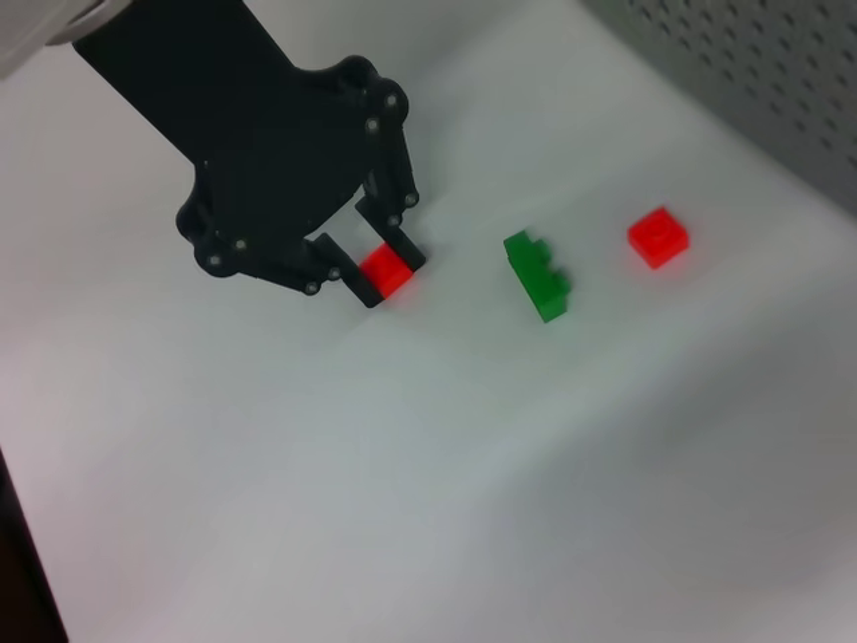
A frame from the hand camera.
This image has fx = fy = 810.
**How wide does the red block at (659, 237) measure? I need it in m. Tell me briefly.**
I'd estimate 0.017m.

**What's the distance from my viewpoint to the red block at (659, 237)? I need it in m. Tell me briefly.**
That's 0.294m.

